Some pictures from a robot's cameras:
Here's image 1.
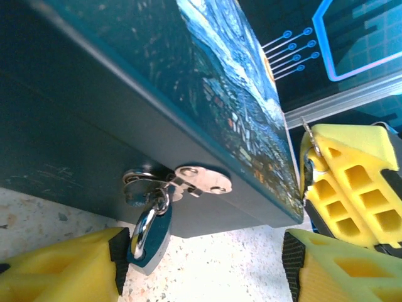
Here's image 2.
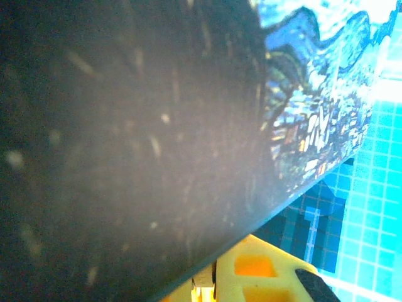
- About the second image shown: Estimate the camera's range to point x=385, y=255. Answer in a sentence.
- It's roughly 547 mm from the lens.
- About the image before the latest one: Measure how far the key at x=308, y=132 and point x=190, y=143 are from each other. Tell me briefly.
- 92 mm
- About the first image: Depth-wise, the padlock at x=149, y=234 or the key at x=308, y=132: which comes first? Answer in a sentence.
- The padlock sits closer.
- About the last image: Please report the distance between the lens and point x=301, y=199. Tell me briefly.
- Looks like 623 mm.
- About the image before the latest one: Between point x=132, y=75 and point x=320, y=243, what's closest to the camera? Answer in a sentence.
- It looks like point x=132, y=75 is nearer.
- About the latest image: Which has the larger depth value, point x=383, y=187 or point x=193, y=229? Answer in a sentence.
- My answer is point x=383, y=187.
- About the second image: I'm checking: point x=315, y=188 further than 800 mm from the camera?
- no
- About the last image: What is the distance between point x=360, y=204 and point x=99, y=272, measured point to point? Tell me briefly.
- Around 692 mm.
